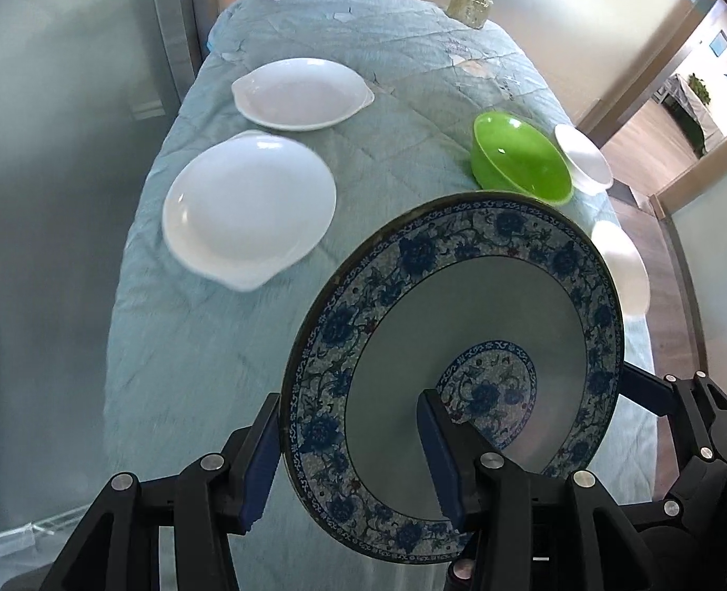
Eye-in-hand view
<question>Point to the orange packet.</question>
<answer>no orange packet in view</answer>
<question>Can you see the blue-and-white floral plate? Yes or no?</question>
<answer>yes</answer>
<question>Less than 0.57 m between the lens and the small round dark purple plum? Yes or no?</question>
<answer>no small round dark purple plum visible</answer>
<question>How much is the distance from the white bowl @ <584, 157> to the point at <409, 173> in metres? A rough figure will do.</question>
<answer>0.26</answer>
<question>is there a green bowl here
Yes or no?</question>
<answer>yes</answer>
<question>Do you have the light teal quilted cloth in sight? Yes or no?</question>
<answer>yes</answer>
